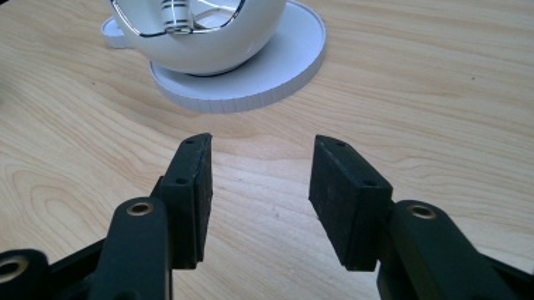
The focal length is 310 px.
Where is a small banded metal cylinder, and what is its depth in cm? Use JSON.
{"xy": [176, 16], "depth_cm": 18.9}
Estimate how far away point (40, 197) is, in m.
0.23
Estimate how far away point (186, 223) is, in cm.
7.7
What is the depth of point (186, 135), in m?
0.24
